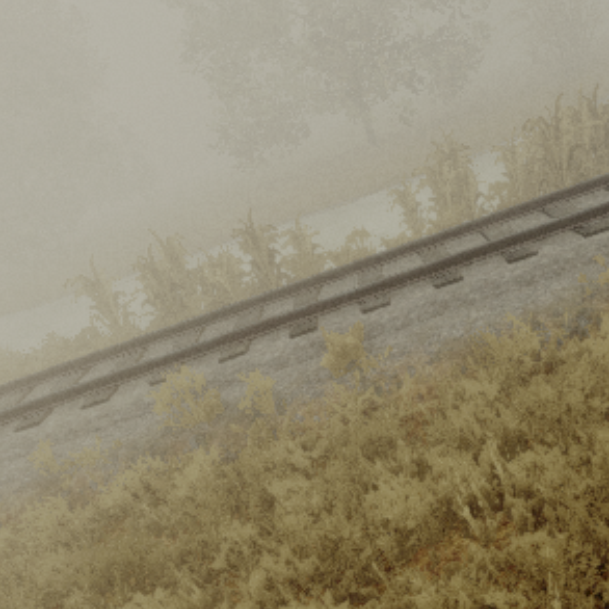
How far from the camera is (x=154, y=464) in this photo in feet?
23.5

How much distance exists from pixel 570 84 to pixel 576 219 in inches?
885

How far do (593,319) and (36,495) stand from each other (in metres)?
6.52

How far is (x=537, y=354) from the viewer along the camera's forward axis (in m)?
6.76

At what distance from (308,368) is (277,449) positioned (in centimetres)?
159

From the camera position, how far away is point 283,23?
27.6 m

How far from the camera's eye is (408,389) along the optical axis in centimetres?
665

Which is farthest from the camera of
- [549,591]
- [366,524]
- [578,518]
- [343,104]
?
[343,104]

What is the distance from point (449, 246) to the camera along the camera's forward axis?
33.9 ft

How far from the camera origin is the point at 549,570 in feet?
11.2

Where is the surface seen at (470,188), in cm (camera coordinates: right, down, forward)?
(340, -224, 1370)

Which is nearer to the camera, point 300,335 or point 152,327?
point 300,335

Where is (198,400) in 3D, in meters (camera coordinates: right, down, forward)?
(-1.27, 1.23, 8.44)

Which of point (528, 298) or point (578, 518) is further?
point (528, 298)

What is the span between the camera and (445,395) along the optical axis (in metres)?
6.58

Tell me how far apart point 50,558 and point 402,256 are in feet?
21.4

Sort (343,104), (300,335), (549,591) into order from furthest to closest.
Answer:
(343,104), (300,335), (549,591)

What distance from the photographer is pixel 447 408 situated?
6410mm

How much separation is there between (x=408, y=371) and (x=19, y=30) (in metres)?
32.0

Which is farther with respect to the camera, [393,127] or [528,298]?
[393,127]

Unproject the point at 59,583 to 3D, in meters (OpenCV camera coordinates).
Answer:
(-2.16, 2.50, 5.90)
